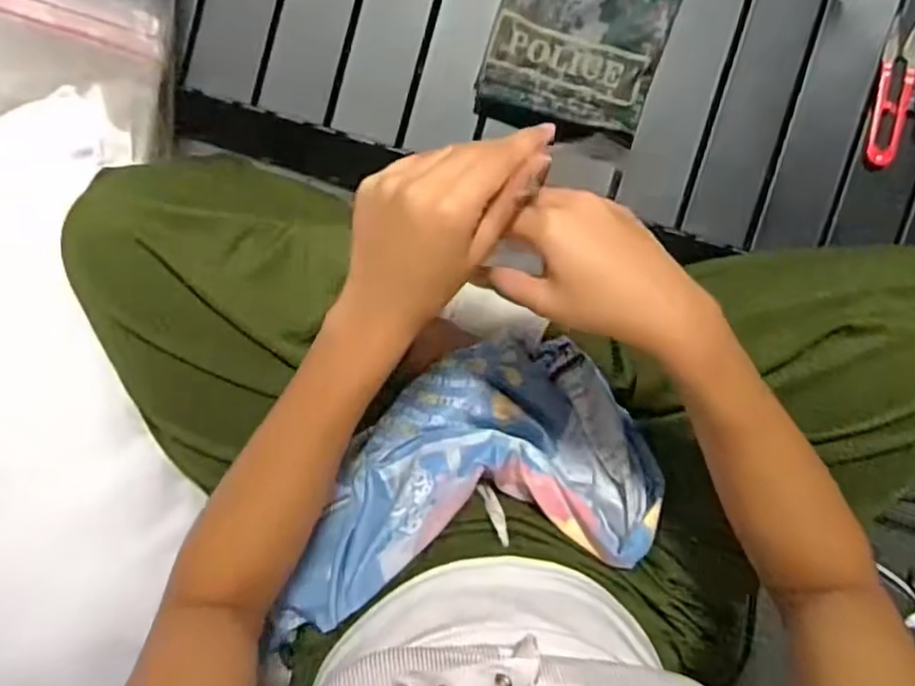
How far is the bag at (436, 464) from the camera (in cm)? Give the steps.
Endpoints: (285, 587), (663, 498)
True size ≈ 29.1 cm
Size in pixels = √((663 − 285)² + (587 − 498)²) = 388 px
Focal length ≈ 690 px
Depth = focal length × true size / size in pixels = 690 × 29.1 / 388 = 51.8 cm
